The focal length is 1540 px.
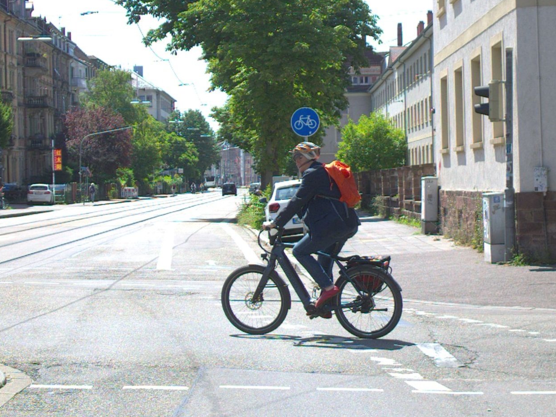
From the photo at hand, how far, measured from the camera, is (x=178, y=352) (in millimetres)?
13288

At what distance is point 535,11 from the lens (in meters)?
23.2

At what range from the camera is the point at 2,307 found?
1826cm

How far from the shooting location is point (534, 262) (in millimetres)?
23096

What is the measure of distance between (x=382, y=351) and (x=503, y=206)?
35.4ft

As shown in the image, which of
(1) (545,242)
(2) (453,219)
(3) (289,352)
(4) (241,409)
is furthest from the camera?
(2) (453,219)

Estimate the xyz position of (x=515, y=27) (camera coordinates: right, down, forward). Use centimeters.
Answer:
(378, -286, 2446)

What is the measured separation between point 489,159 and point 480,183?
1393mm

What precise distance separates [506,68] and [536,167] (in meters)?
3.17

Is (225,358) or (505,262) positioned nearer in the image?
(225,358)

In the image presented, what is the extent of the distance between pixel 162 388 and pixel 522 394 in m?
2.65

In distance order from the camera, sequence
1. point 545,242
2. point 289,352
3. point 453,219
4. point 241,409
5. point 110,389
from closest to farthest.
point 241,409, point 110,389, point 289,352, point 545,242, point 453,219

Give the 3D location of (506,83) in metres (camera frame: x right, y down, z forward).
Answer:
(3.47, -1.90, 23.37)

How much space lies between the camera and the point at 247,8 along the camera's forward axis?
174 ft

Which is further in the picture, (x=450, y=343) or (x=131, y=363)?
(x=450, y=343)

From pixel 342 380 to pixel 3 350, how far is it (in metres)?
3.36

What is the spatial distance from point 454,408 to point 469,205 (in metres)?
21.2

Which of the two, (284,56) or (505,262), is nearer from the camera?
(505,262)

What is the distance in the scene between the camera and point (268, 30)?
52.9 metres

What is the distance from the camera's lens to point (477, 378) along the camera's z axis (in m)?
12.2

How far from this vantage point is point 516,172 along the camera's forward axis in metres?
25.0

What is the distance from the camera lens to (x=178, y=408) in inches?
404

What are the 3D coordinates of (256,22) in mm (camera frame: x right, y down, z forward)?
(-729, -6228, 51677)
